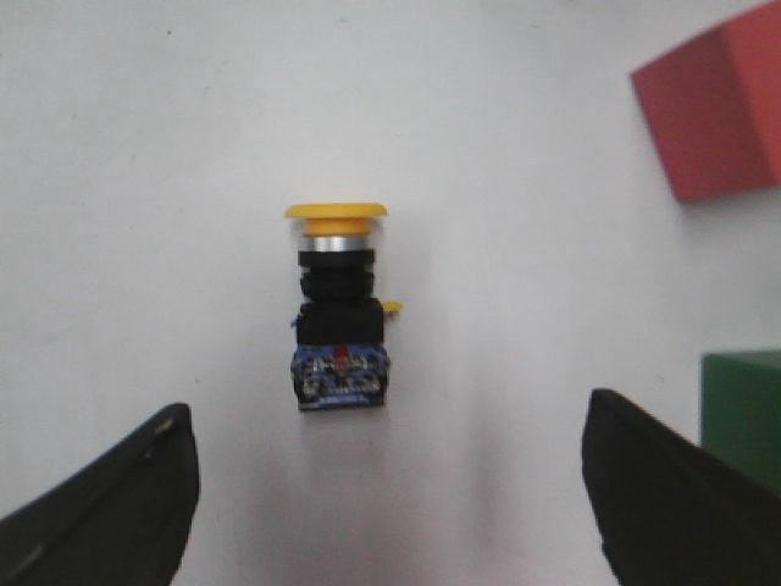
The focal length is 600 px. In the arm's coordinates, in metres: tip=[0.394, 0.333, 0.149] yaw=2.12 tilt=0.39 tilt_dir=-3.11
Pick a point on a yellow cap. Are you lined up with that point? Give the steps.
Yellow cap: pixel (326, 219)
Spot straight below the gripper: (344, 362)
Offset right in the picture ≈ -0.005 m
Offset up in the picture ≈ 0.051 m
Picture right, in the arm's axes = (cos(yaw), sin(yaw)) = (cos(2.12), sin(2.12)) = (-0.522, 0.853)
Picture up, in the arm's axes = (-sin(yaw), cos(yaw)) = (-0.853, -0.522)
Move = offset right × picture right + offset up × picture up = -0.005 × (-0.522, 0.853) + 0.051 × (-0.853, -0.522) = (-0.041, -0.031) m
New position = tip + move = (0.394, 0.333) + (-0.041, -0.031) = (0.353, 0.302) m
Distance to move = √((-0.041)² + (-0.031)²) = 0.051 m
Lined up (within 0.02 m)? 0.051 ≥ 0.02, so no
